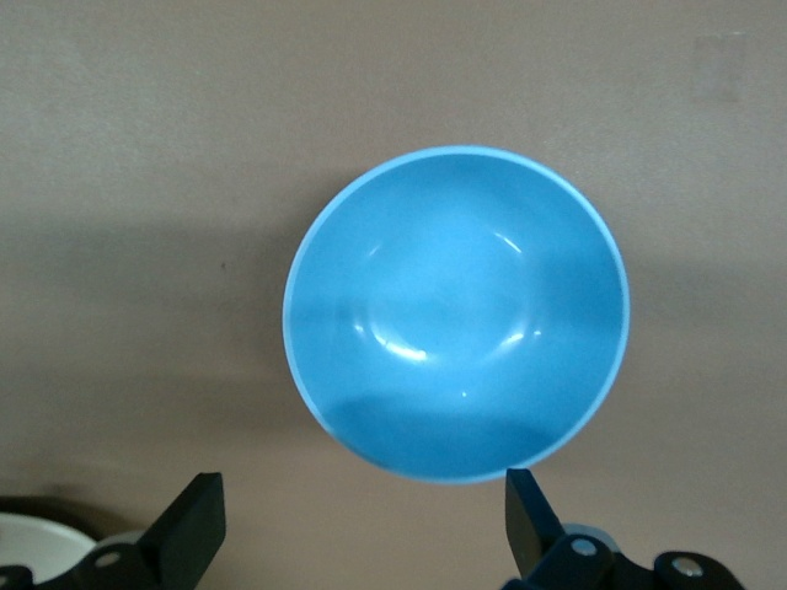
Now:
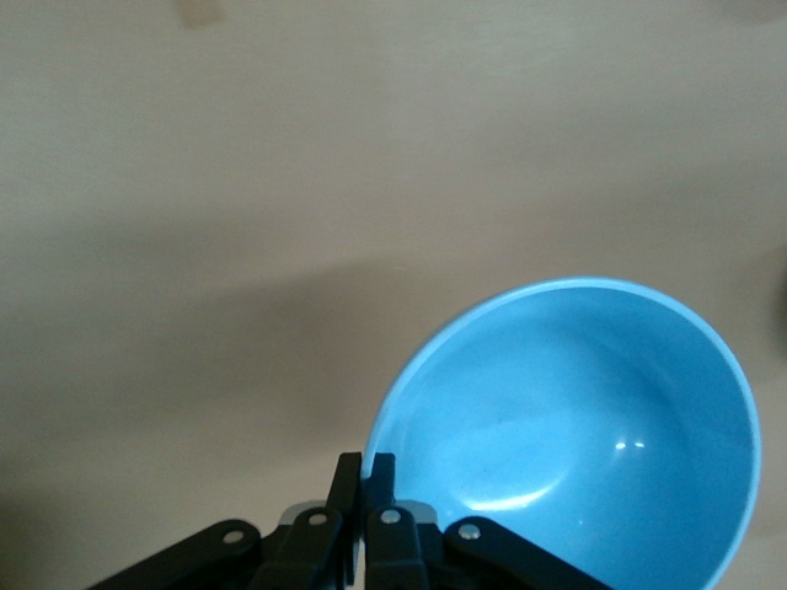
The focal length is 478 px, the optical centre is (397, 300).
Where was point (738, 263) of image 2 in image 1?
out of view
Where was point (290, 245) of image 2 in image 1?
[697, 376]
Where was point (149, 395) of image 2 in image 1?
[453, 504]
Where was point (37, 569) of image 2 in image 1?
out of view
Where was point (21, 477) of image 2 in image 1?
[262, 555]
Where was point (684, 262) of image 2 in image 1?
out of view
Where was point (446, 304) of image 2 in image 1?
out of view
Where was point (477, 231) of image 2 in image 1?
out of view
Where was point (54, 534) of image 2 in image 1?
out of view
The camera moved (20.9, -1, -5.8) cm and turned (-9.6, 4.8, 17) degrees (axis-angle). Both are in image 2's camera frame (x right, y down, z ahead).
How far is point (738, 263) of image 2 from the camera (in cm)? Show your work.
In image 1: out of view, so can't triangulate
Depth ≈ 39.7 cm
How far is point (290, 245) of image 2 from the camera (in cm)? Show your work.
In image 1: (697, 376)
Lens distortion: small
With the camera's turn undone = (697, 376) rotated by (9.6, -4.8, -17) degrees = (642, 214)
Shift in x = 642 - 290 = 352 px
Pixels from centre = 642 - 397 = 245 px
Depth = (focal length * move right - pixels from centre * move ahead) / shift = (478 * 20.9 - 245 * (-5.8)) / 352 = (9990.2 - (-1421)) / 352 = 11411.2 / 352 = 32.4 cm
